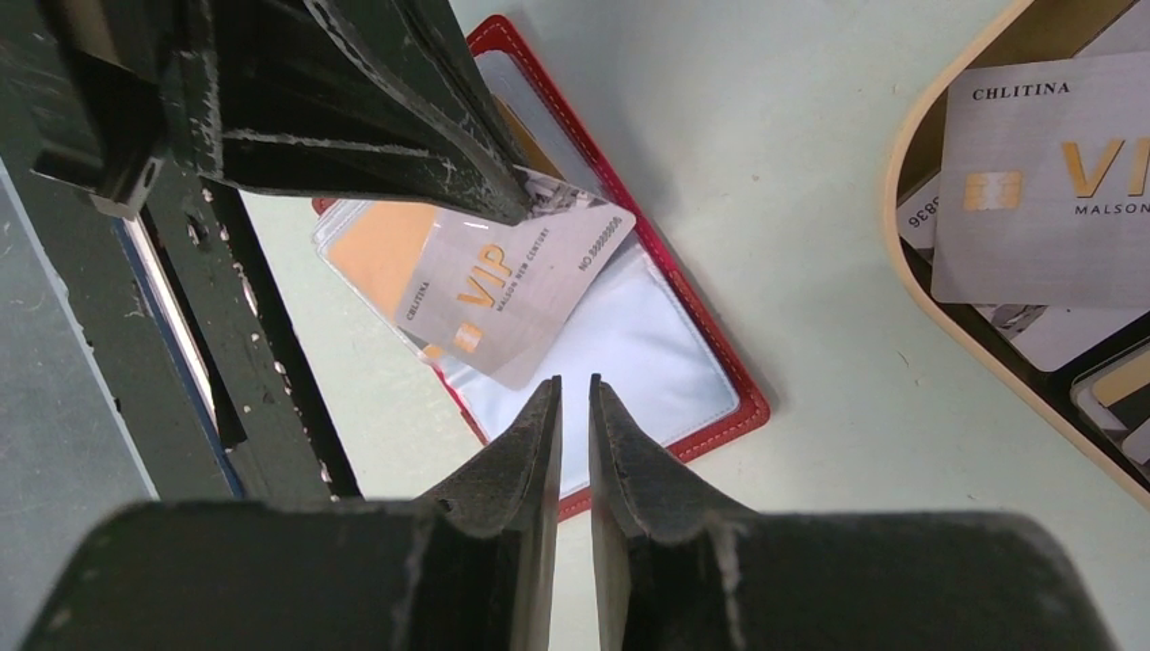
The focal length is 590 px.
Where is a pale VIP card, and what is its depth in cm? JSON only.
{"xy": [1043, 202], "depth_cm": 13.1}
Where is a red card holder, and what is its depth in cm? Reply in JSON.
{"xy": [492, 37], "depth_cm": 18.9}
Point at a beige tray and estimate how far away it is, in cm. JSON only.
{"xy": [1043, 27], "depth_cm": 12.7}
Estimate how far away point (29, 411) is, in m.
0.333
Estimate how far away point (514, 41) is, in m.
0.188
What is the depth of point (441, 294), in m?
0.202
